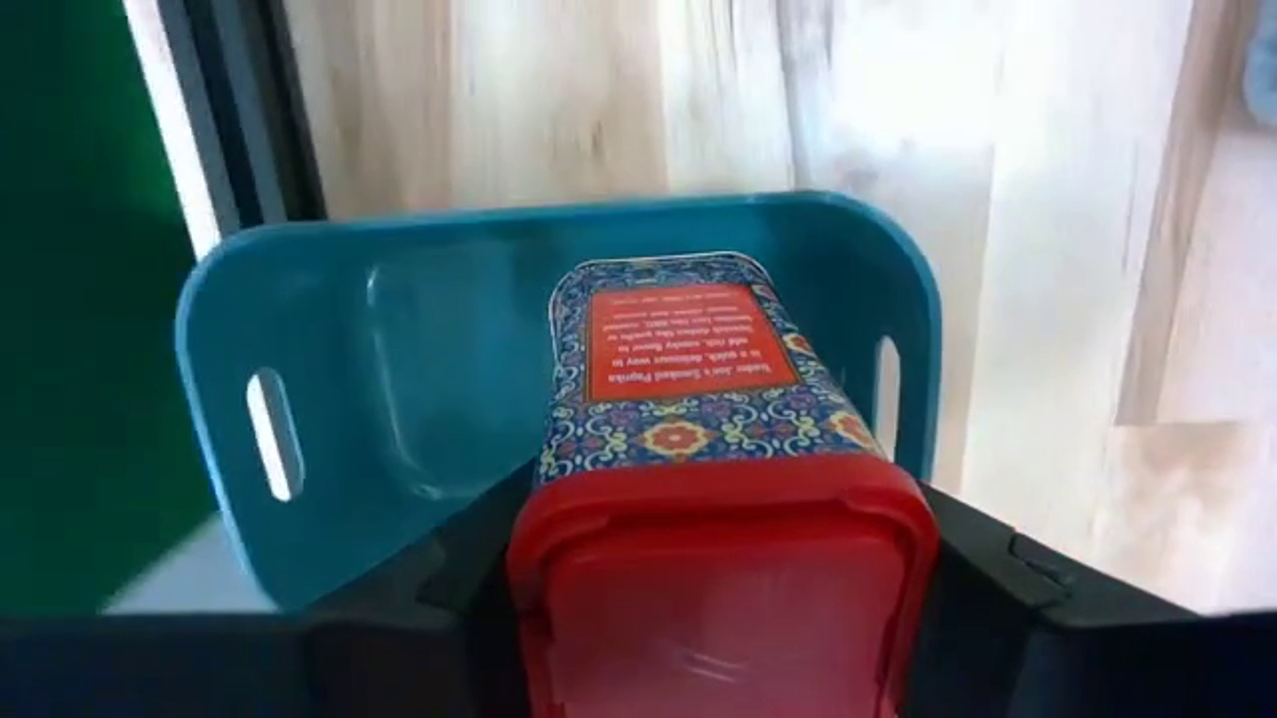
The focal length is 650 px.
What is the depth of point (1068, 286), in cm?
18.1
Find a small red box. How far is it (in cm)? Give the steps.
Pixel: (721, 559)
Edges: (539, 485), (914, 485)
Size in the image = 914 - 539 = 375 px
Physical size ≈ 4.0 cm
Depth = focal length · physical size / size in the image = 650 · 4.0 / 375 = 6.9 cm
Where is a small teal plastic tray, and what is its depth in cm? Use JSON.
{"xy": [384, 310], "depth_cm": 18.3}
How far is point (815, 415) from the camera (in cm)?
7.9
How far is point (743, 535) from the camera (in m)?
0.07
